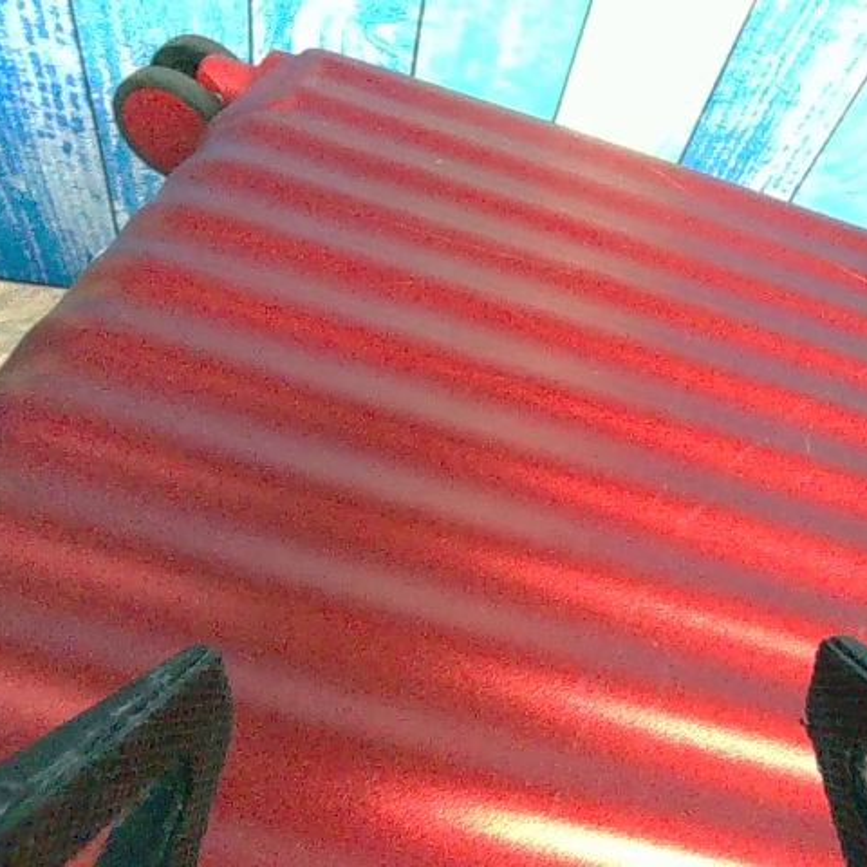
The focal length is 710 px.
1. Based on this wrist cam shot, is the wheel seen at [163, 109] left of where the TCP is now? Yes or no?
Yes
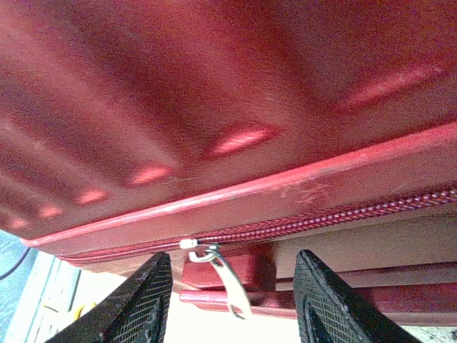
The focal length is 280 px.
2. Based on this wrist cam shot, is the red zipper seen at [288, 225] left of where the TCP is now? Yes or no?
No
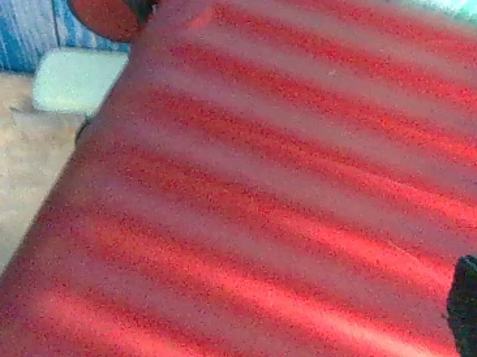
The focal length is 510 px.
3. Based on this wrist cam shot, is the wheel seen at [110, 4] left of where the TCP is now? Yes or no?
Yes
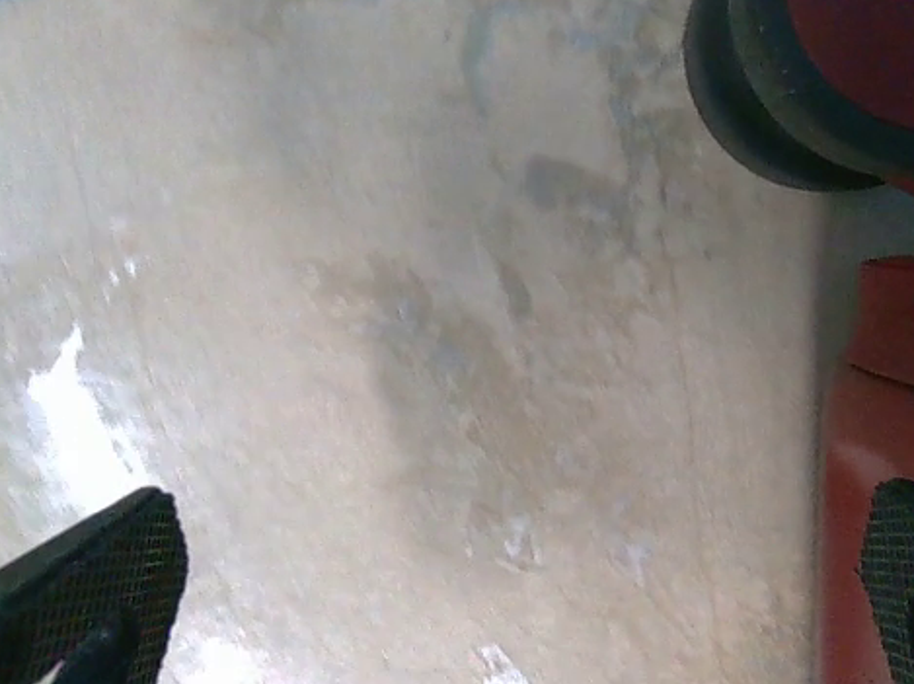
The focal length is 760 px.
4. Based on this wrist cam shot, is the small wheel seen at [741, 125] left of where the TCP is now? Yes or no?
No
